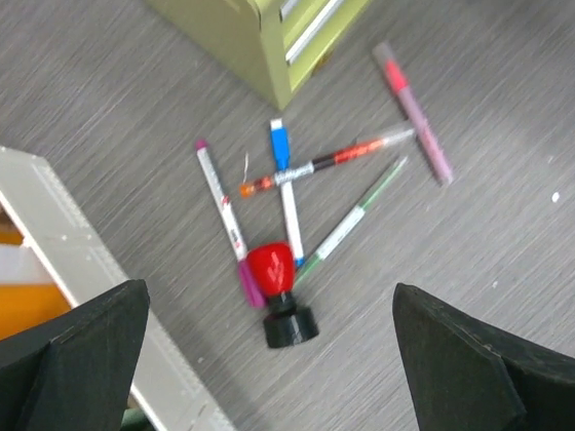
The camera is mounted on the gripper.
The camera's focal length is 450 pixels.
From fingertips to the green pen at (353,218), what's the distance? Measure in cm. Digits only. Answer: 20.6
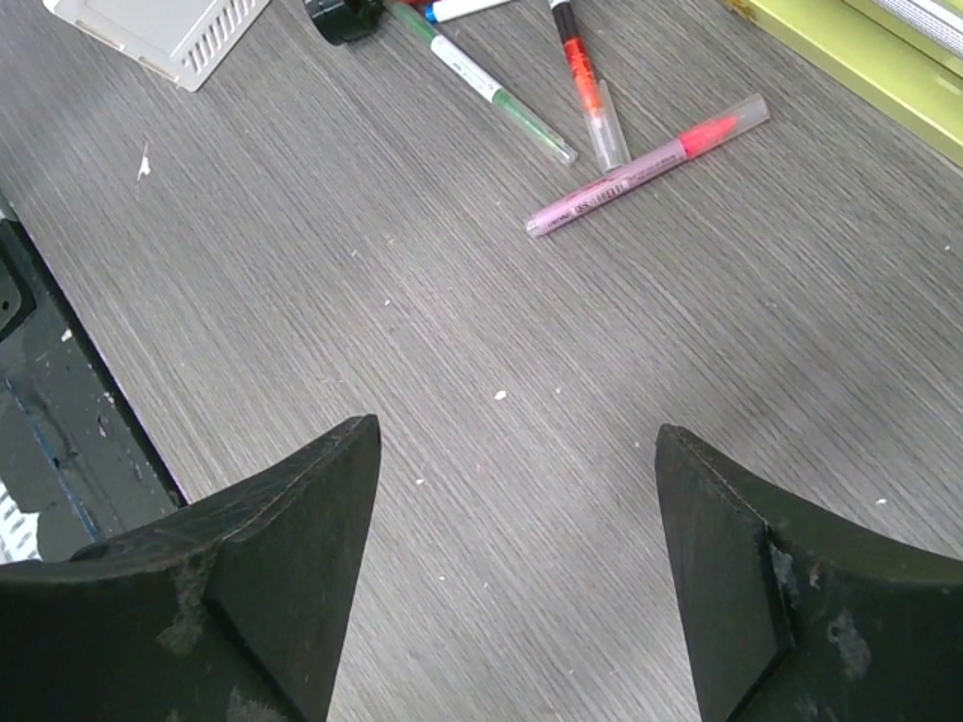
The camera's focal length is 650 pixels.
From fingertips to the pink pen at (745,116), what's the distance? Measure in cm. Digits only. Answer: 20.9
